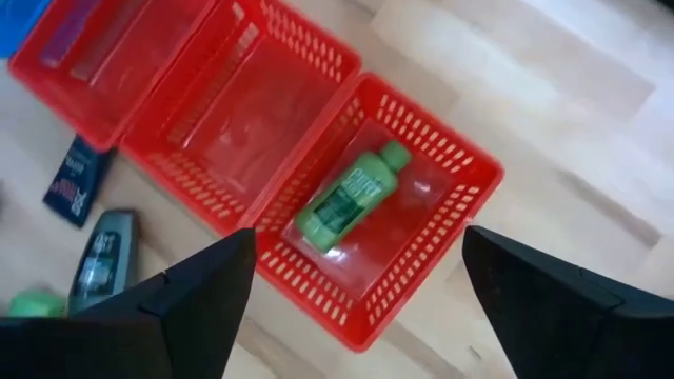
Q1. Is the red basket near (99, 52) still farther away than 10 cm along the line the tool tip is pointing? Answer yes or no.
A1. yes

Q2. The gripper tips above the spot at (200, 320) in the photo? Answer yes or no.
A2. yes

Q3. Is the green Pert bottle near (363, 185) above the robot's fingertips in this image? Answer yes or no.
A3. yes

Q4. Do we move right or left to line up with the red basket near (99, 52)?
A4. left

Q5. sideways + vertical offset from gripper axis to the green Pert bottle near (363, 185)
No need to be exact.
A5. right 0.01 m, down 0.03 m

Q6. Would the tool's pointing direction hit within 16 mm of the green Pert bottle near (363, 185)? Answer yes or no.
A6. no

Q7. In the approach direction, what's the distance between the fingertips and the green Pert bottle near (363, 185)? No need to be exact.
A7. 0.14 m

